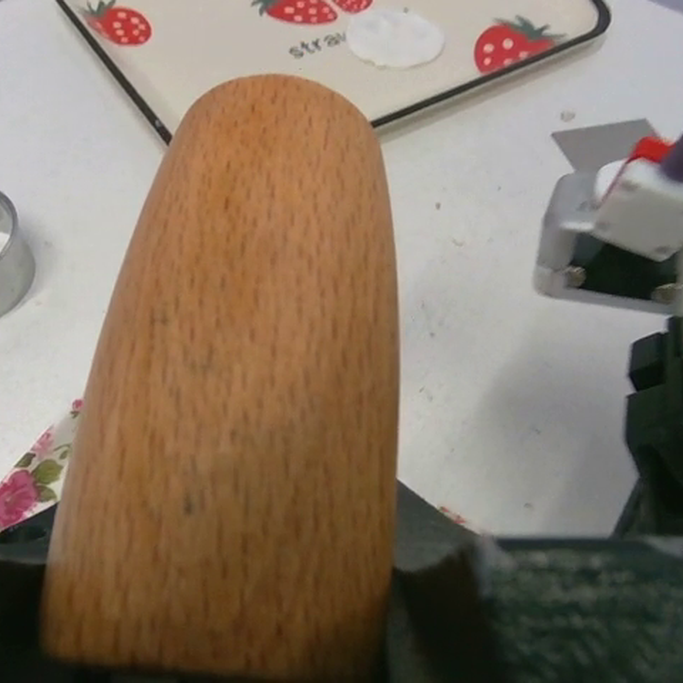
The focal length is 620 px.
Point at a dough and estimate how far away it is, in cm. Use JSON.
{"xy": [396, 39], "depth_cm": 44.5}
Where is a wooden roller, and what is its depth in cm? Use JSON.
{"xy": [224, 541], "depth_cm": 5.5}
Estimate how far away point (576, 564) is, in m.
0.032
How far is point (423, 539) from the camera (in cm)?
7.2
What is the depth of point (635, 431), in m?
0.167
